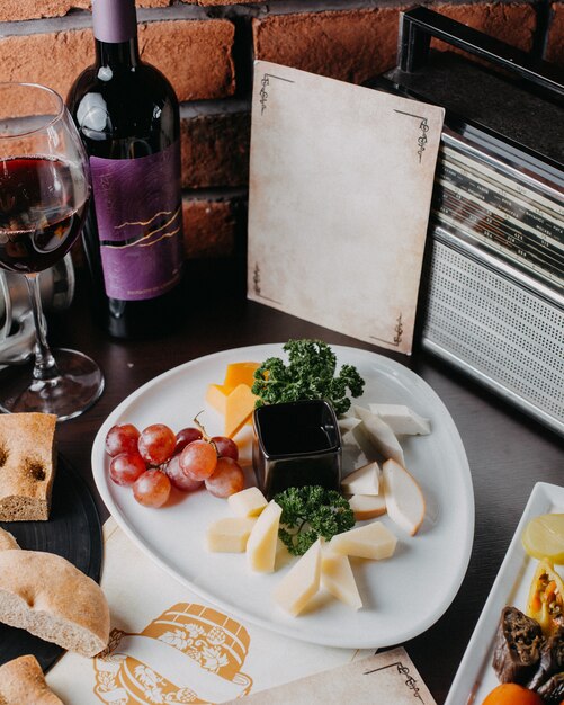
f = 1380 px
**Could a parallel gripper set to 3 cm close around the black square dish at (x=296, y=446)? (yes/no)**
No

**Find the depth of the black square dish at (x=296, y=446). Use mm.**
832 mm

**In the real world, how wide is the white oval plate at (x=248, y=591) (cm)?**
22.8 cm

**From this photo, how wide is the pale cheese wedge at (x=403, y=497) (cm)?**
2.2 cm

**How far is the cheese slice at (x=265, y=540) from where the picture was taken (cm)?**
78.5 cm

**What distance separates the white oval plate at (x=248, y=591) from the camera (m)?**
0.781 m

